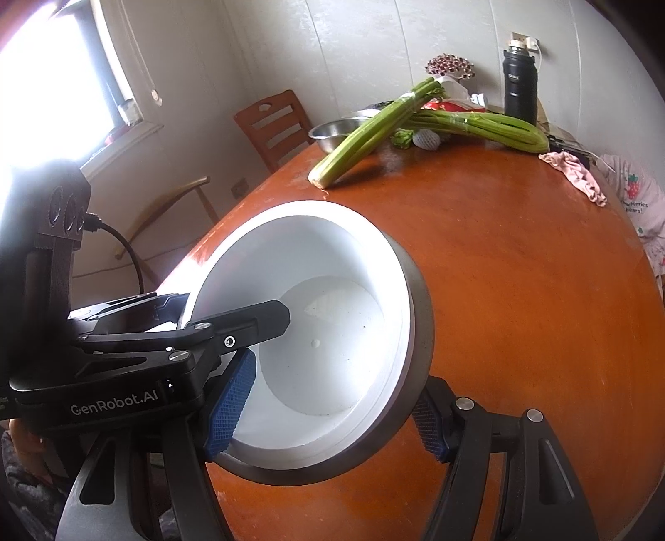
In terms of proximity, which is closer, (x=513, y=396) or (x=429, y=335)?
(x=429, y=335)

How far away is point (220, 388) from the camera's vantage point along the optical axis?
0.273ft

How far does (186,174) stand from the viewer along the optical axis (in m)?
0.95

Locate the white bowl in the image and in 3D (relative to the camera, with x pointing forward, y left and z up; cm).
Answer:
(324,316), at (12.9, 0.1, -1.6)

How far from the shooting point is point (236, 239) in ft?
0.39

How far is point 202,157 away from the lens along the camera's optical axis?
994 millimetres

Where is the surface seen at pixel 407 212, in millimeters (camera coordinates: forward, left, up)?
(351, -116, 106)

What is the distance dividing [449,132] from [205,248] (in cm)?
56.1

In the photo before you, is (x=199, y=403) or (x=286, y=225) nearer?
(x=199, y=403)

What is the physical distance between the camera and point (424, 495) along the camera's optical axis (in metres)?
0.14

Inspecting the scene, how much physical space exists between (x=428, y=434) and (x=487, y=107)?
0.90 meters

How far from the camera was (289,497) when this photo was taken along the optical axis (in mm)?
156

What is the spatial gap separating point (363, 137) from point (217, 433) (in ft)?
1.55

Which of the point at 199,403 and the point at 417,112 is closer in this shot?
the point at 199,403

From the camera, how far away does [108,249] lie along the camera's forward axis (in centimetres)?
69.7

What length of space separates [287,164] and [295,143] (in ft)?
2.25

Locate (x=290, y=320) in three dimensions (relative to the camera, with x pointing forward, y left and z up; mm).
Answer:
(136, 20, -19)

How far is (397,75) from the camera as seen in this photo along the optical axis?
2.633 ft
